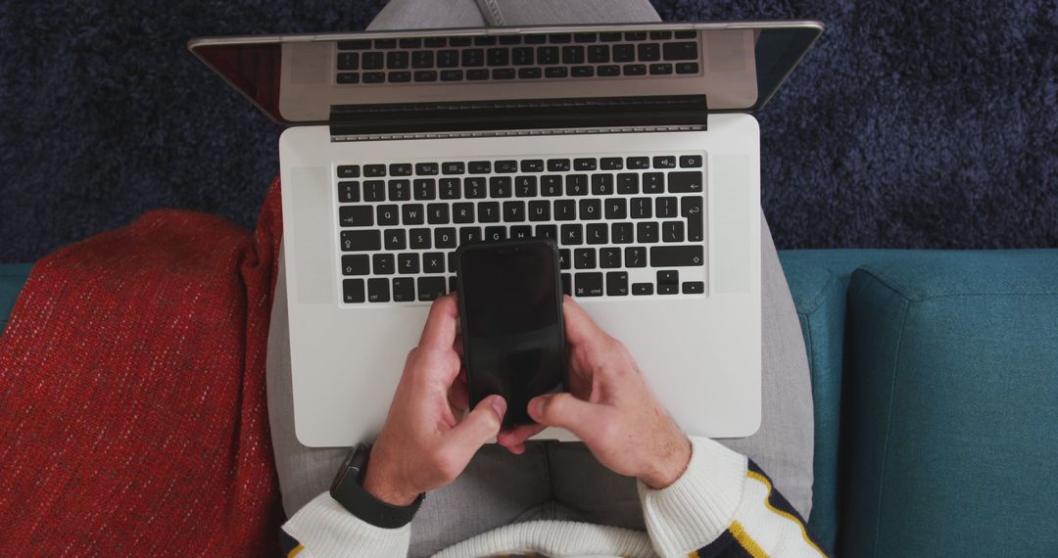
Input: How far does the wristwatch lie from the point of view of this shot?
Output: 64.7 centimeters
Input: Camera distance of the laptop hinge?
Output: 65.9 centimeters
Input: Compute the depth of the laptop at [519, 173] in camera coordinates.
Output: 66.0 centimeters
Input: Please report the distance between the lens and the laptop keyboard at [524, 203].
Output: 66.2 centimeters
Input: I want to know how far the laptop screen at [506, 68] is from the camera.
Output: 62.5 centimeters
Input: Could you estimate how far the black smartphone at [511, 321] is from the camera?
Output: 63.2 centimeters
